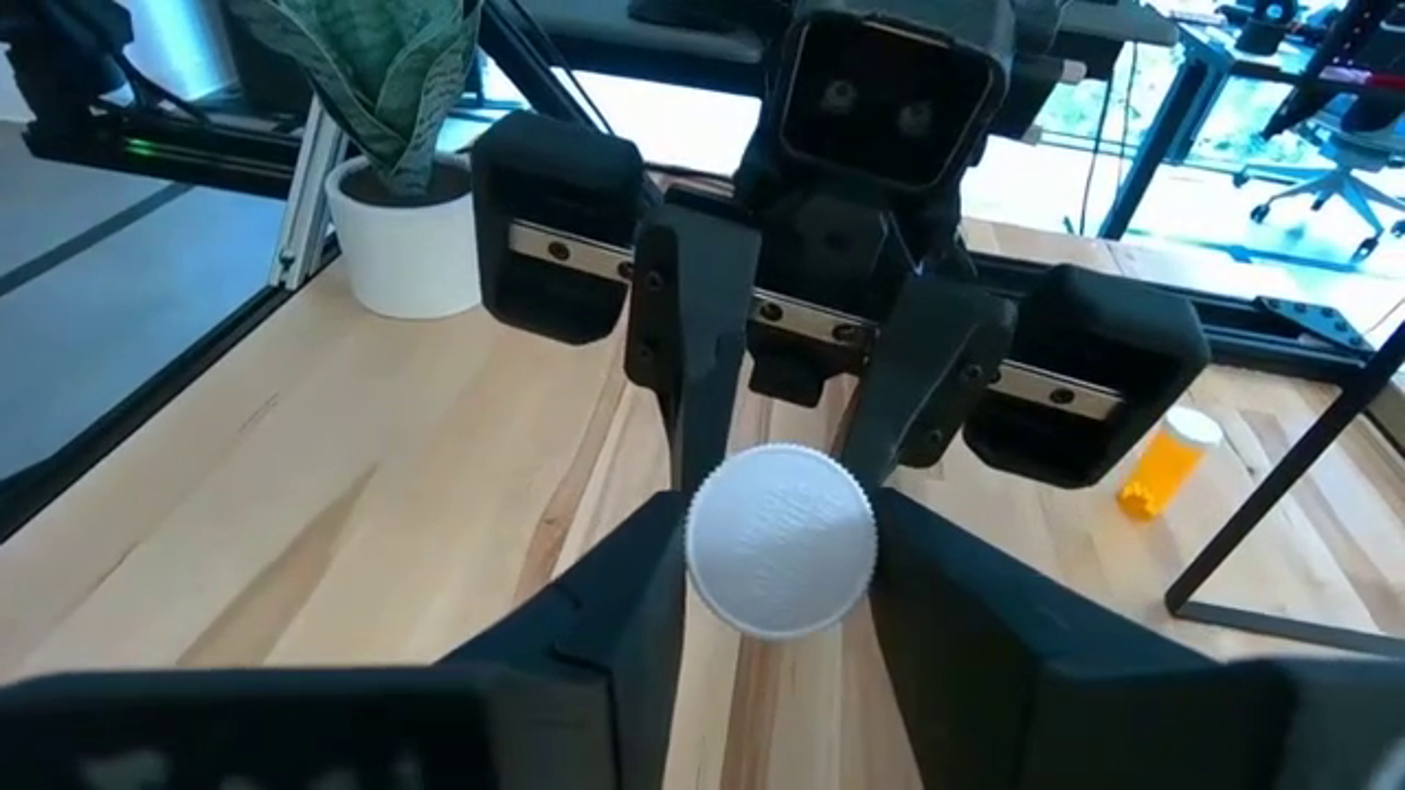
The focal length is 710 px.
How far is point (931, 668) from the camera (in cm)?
7.9
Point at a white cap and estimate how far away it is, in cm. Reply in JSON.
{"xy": [778, 527], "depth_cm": 9.4}
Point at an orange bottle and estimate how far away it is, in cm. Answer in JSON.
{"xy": [1188, 437], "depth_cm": 34.9}
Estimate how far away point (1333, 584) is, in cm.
36.1
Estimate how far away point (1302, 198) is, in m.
2.997
